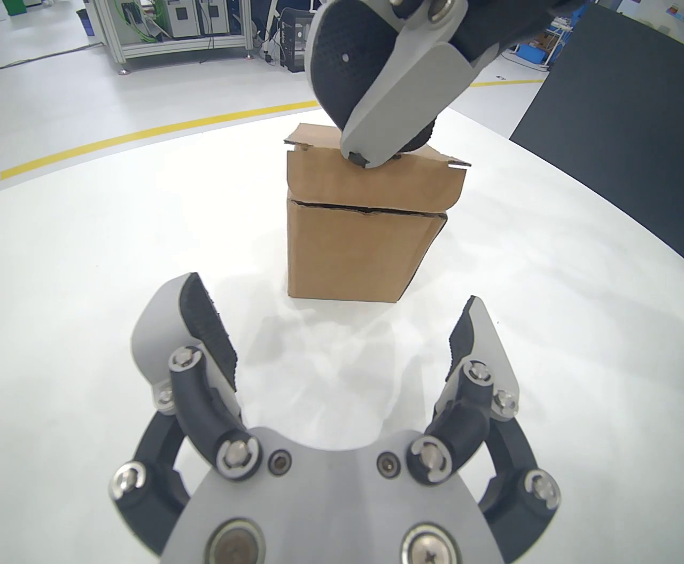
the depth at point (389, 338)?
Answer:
17 cm
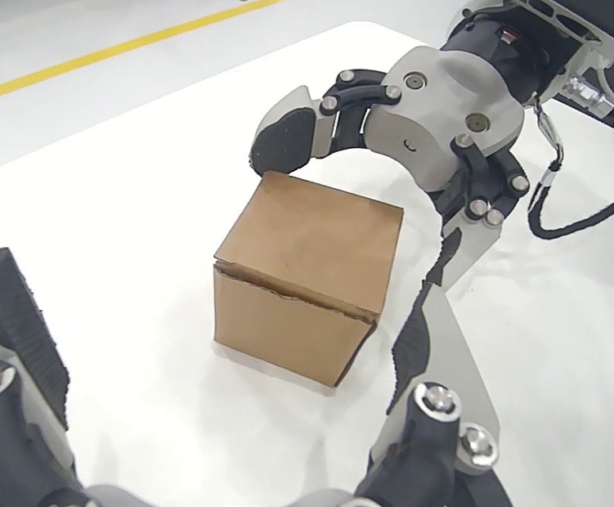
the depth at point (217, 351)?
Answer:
25 cm
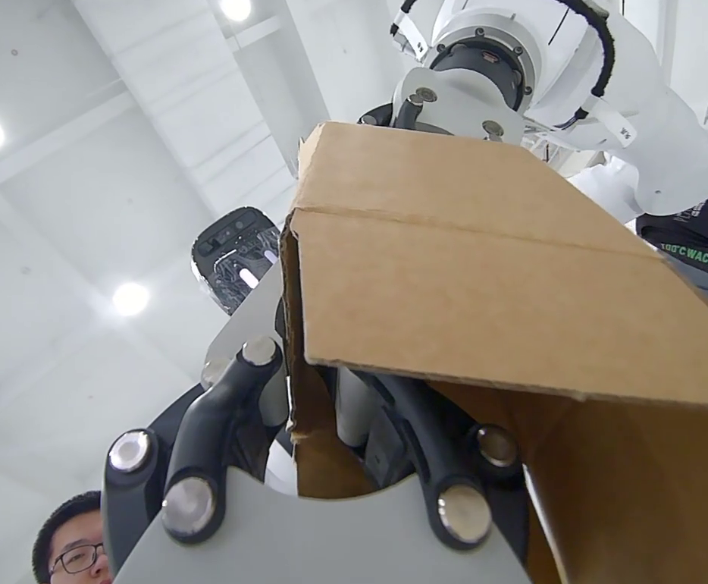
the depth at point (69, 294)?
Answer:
280 cm
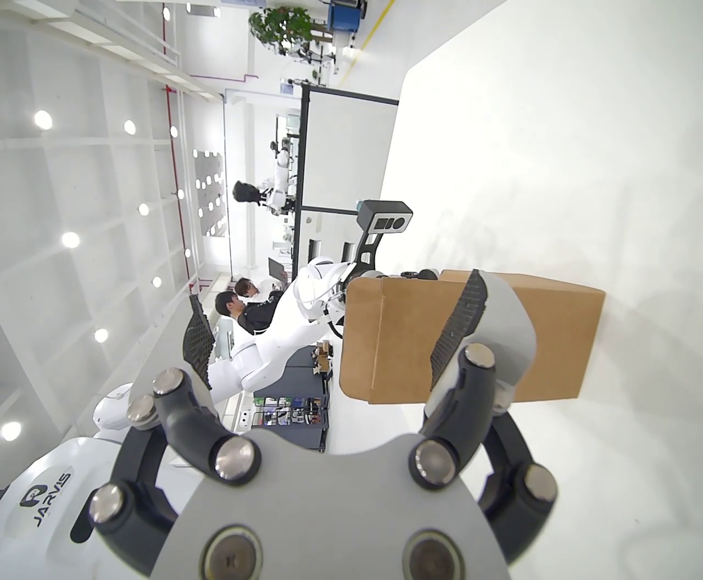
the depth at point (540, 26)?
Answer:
22 cm
